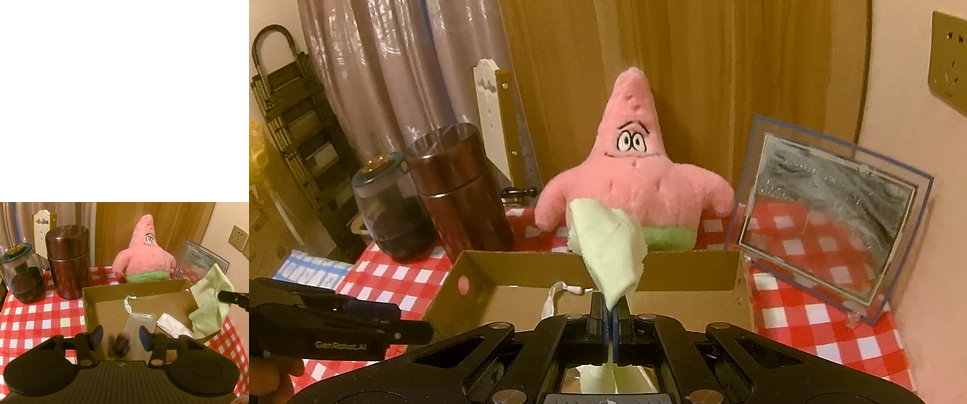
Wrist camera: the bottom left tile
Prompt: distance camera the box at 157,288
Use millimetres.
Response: Roughly 363 millimetres.

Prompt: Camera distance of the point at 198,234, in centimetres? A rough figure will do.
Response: Somewhere near 43 centimetres.

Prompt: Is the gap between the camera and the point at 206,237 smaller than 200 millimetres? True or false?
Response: false

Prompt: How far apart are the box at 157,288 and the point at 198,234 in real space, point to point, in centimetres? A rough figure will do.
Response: That's roughly 37 centimetres.

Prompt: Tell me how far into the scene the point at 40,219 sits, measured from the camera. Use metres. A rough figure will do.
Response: About 0.56 metres.

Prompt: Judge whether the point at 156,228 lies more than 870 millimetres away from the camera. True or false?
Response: false

